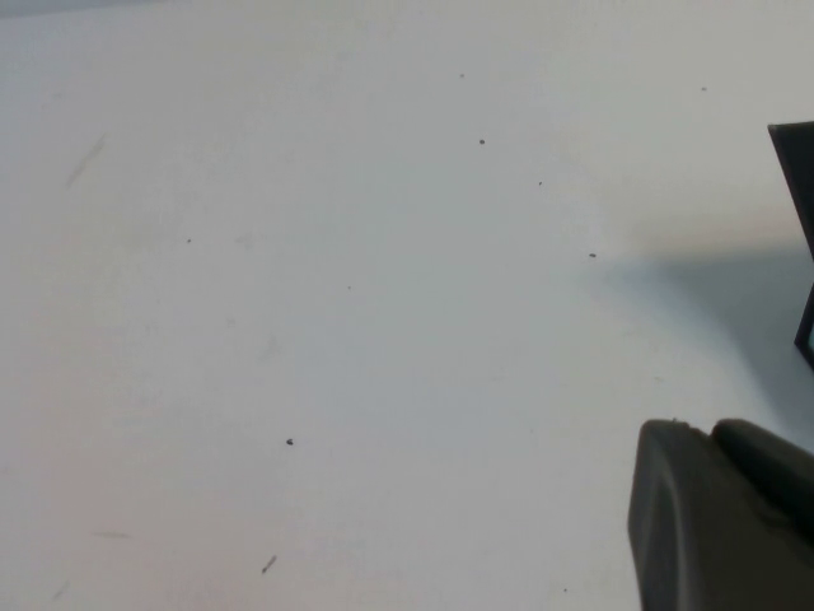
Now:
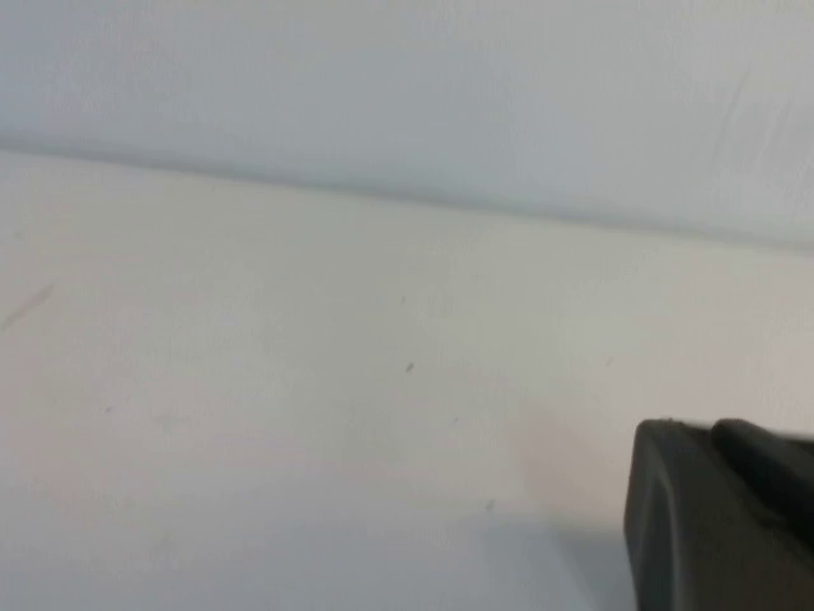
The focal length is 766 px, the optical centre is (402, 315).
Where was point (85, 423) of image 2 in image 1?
[151, 269]
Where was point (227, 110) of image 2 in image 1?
out of view
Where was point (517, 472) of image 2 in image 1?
[597, 241]
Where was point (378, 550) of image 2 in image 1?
[461, 342]
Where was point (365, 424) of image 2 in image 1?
[429, 222]
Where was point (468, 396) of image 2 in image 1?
[535, 172]
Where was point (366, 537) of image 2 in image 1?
[447, 331]
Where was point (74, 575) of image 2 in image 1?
[170, 411]
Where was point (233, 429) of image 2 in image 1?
[295, 250]
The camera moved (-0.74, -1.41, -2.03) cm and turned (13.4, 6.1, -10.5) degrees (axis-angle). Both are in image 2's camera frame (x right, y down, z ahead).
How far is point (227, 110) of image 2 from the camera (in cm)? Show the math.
In image 1: out of view, so can't triangulate
Depth ≈ 60.8 cm
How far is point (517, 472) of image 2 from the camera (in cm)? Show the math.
In image 1: (597, 241)
Lens distortion: small
With the camera's turn undone = (597, 241) rotated by (-13.4, -6.1, 10.5) degrees = (507, 449)
Shift in y = 449 - 472 = -23 px
Pixels from centre = 449 - 315 = 134 px
Depth = (focal length * move down - pixels from centre * move ahead) / shift = (766 * (-1.41) - 134 * (-2.03)) / (-23) = (-1080.06 - (-272.02)) / (-23) = -808.04 / (-23) = 35.1 cm
